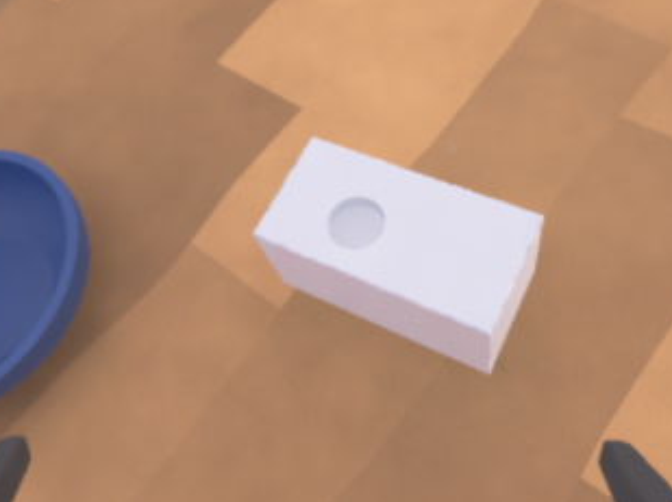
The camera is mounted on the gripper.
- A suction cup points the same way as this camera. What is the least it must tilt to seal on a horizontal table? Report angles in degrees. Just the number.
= 27
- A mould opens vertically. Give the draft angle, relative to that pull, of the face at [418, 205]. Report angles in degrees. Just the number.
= 90
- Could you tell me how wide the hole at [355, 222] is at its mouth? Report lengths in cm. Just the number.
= 1.6
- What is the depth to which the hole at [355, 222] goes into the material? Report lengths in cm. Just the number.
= 0.5
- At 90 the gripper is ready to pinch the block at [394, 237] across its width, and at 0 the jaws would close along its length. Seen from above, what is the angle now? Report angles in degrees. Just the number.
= 29
